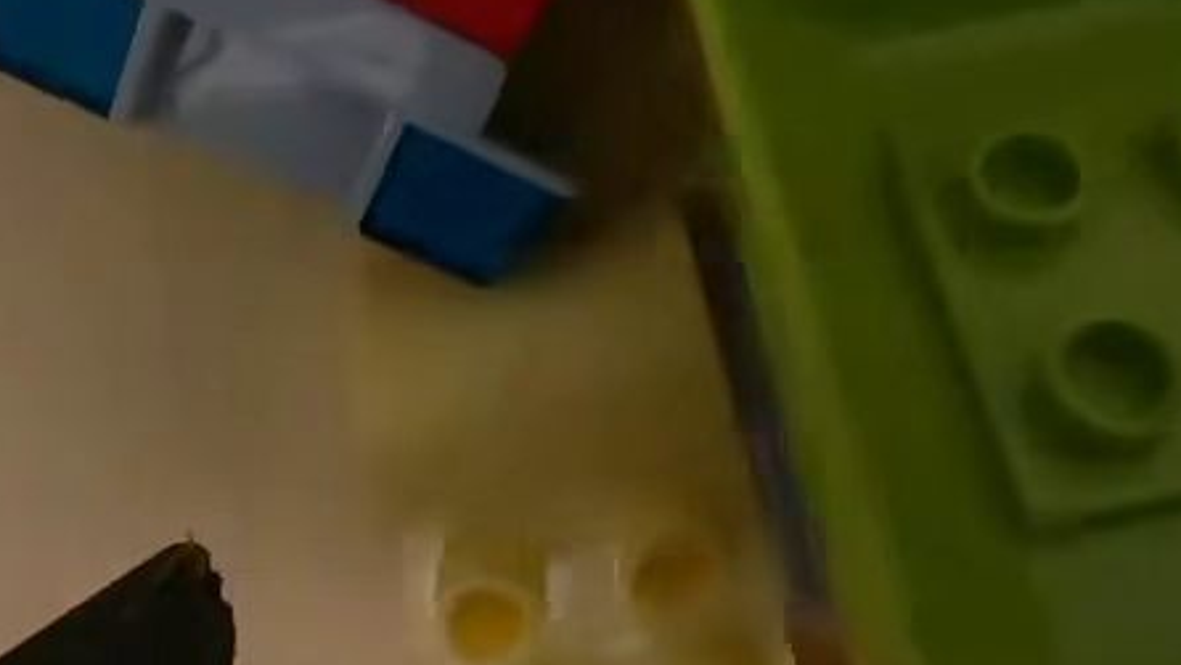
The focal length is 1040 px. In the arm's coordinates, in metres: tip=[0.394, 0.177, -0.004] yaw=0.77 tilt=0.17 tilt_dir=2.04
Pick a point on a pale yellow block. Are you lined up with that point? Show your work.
Pale yellow block: pixel (573, 608)
Where the gripper would land: (600, 605)
Error right in the image ≈ -0.002 m
Error up in the image ≈ 0.002 m
Image right, in the arm's axes = (cos(yaw), sin(yaw)) = (cos(0.77), sin(0.77)) = (0.718, 0.696)
Image up, in the arm's axes = (-sin(yaw), cos(yaw)) = (-0.696, 0.718)
Move = error right · image right + error up · image up = -0.002 · (0.718, 0.696) + 0.002 · (-0.696, 0.718) = (-0.003, 0.000) m
Goal = tip + move = (0.394, 0.177) + (-0.003, 0.000) = (0.391, 0.177) m
Length of the move = √((-0.003)² + 0.000²) = 0.003 m
Lined up (within 0.02 m)? 0.003 < 0.02, so yes
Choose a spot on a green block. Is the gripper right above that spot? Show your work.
Green block: pixel (1105, 223)
Where the gripper would land: (600, 605)
Error right in the image ≈ 0.040 m
Error up in the image ≈ 0.038 m
Image right, in the arm's axes = (cos(yaw), sin(yaw)) = (cos(0.77), sin(0.77)) = (0.718, 0.696)
Image up, in the arm's axes = (-sin(yaw), cos(yaw)) = (-0.696, 0.718)
Move = error right · image right + error up · image up = 0.040 · (0.718, 0.696) + 0.038 · (-0.696, 0.718) = (0.002, 0.055) m
Goal = tip + move = (0.394, 0.177) + (0.002, 0.055) = (0.396, 0.232) m
Length of the move = √(0.002² + 0.055²) = 0.055 m
Lined up (within 0.02 m)? 0.055 ≥ 0.02, so no
